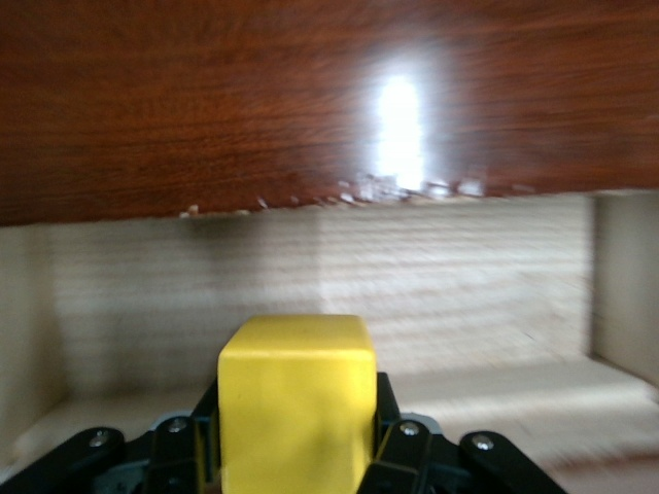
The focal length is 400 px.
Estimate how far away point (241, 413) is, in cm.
12.8
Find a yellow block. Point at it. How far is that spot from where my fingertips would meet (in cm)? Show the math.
Where the fingertips would meet: at (305, 393), depth ≈ 16.4 cm
Yellow block: at (296, 375), depth ≈ 12.7 cm
Ahead = object depth − fingertip depth = 12.7 − 16.4 = -3.7 cm
Right of the fingertips ≈ -0.1 cm
Down from the fingertips ≈ -1.9 cm
Straight-line distance = √(ahead² + right² + down²) = √((-3.7)² + (-0.1)² + (-1.9)²) = 4.2 cm
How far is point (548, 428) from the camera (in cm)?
18.3
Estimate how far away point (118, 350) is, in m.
0.210
